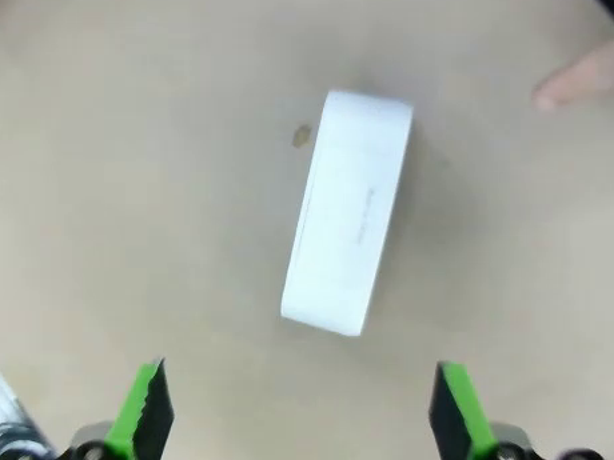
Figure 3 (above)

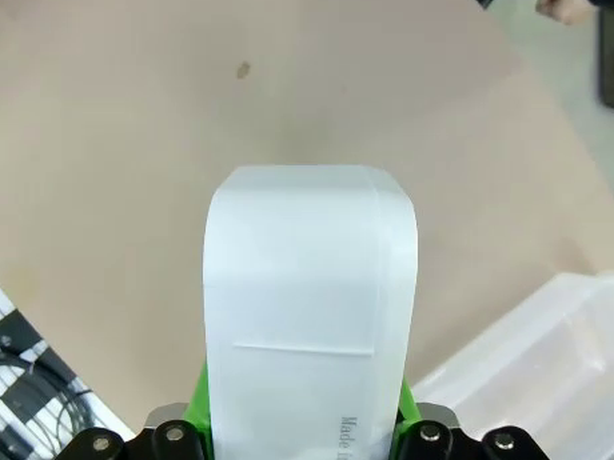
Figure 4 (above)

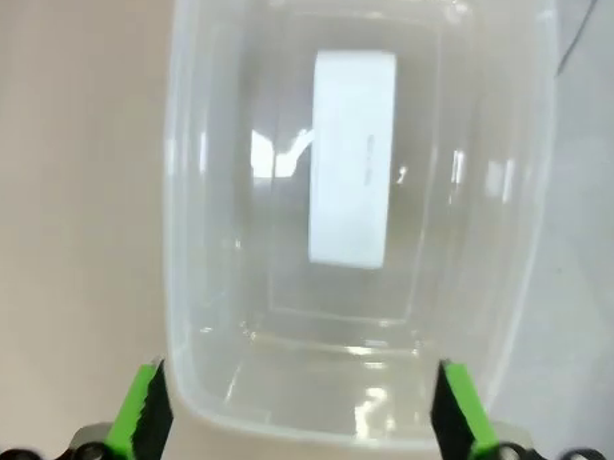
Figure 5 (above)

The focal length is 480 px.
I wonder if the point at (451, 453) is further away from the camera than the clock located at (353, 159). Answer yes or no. No.
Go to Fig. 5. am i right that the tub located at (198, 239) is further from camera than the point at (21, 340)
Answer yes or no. No.
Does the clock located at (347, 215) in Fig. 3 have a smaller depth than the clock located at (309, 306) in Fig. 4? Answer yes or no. No.
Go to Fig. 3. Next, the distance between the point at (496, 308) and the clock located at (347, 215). 5.5 inches.
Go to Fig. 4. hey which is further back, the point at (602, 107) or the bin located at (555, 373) The point at (602, 107).
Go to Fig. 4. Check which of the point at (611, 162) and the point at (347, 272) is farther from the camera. The point at (611, 162).
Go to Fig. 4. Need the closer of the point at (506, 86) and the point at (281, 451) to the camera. The point at (281, 451).
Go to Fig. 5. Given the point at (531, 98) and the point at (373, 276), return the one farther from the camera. The point at (373, 276).
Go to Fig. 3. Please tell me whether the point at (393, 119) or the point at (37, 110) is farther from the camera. The point at (37, 110).
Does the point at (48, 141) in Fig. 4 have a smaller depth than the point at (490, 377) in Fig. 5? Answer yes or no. No.
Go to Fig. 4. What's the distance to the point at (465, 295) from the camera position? 19.6 inches.
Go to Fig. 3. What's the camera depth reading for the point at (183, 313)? 13.7 inches.
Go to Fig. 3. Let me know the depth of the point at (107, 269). 13.9 inches.
